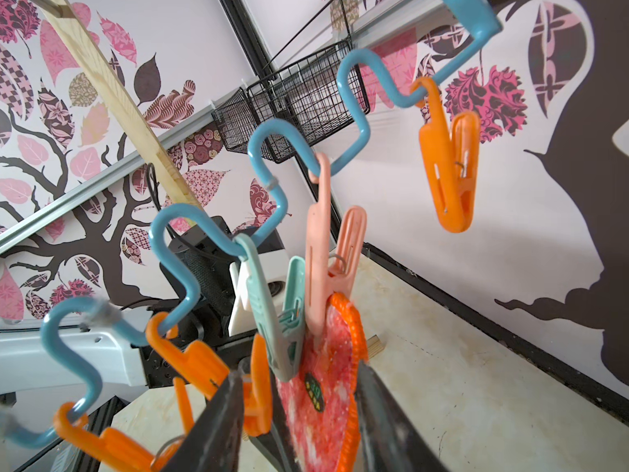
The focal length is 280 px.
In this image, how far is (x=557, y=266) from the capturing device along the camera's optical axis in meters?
0.33

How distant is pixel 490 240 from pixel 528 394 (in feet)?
0.58

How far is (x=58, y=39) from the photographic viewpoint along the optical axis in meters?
0.49

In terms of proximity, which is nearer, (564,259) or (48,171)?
(564,259)

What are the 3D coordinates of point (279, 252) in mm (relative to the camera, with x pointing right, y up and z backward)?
(-24, -10, -186)

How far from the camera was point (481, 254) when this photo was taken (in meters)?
0.41

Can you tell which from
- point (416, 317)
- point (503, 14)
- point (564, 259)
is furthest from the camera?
point (416, 317)

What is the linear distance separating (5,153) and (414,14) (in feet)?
2.45

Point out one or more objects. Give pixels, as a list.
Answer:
- pink clothespin (317,265)
- orange clothespin (257,395)

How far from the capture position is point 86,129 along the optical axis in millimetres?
541

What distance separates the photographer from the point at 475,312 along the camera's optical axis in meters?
0.48

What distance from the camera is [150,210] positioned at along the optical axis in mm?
630

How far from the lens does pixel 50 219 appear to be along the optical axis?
0.54m

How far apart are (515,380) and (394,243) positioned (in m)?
0.30

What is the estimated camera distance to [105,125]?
553mm

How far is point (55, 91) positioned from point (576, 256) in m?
0.86

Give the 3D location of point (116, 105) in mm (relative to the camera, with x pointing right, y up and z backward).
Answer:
(-213, 131, -279)

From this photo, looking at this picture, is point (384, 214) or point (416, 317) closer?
point (416, 317)
